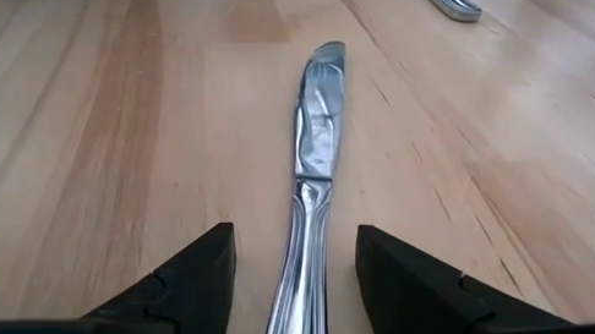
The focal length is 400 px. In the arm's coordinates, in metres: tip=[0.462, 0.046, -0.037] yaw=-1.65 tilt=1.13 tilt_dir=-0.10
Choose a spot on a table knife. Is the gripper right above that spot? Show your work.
Table knife: at (312, 163)
Going straight down, the gripper lands at: (296, 246)
Error right in the image ≈ 0.008 m
Error up in the image ≈ 0.032 m
Image right, in the arm's axes = (cos(yaw), sin(yaw)) = (cos(-1.65), sin(-1.65)) = (-0.079, -0.997)
Image up, in the arm's axes = (-sin(yaw), cos(yaw)) = (0.997, -0.079)
Move = error right × image right + error up × image up = 0.008 × (-0.079, -0.997) + 0.032 × (0.997, -0.079) = (0.031, -0.011) m
Goal = tip + move = (0.462, 0.046) + (0.031, -0.011) = (0.493, 0.035) m
Distance to move = √(0.031² + (-0.011)²) = 0.033 m
Lined up (within 0.02 m)? 0.033 ≥ 0.02, so no
